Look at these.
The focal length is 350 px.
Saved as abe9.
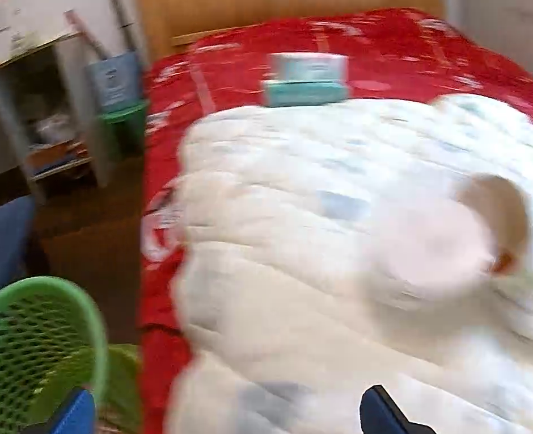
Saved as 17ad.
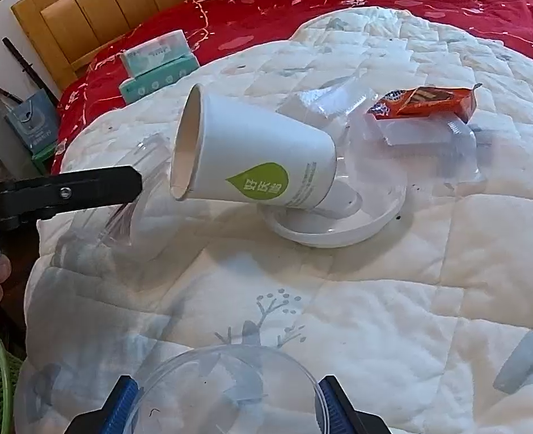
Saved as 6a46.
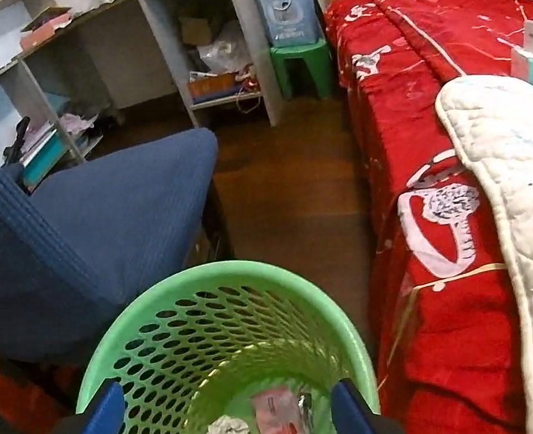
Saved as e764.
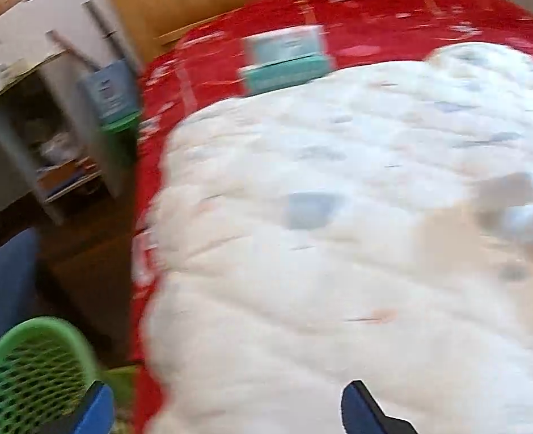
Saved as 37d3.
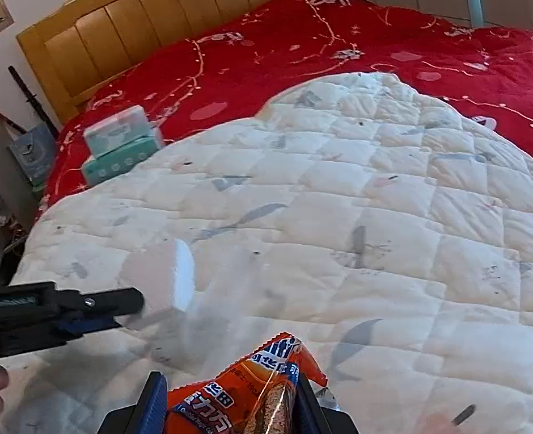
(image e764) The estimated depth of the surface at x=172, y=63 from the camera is 48in.
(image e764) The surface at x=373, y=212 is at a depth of 10in.
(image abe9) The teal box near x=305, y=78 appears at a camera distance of 25in.
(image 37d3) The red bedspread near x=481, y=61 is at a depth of 30in.
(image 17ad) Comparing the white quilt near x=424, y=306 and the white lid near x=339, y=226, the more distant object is the white lid.
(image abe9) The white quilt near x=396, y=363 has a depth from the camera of 7in.
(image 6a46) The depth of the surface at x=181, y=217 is 18in.
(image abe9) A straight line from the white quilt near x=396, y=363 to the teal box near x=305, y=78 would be 22in long.
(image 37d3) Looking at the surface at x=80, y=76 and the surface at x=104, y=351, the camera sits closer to the surface at x=104, y=351.
